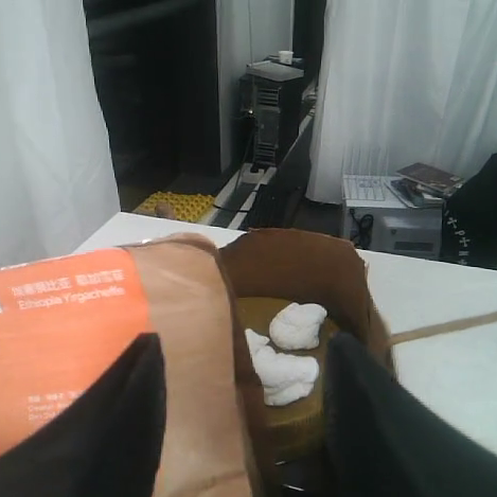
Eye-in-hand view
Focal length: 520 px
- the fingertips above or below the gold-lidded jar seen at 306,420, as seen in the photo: above
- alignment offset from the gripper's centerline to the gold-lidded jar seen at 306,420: 3 centimetres right, 7 centimetres down
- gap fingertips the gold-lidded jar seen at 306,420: 10 centimetres
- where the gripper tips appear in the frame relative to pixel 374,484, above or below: above
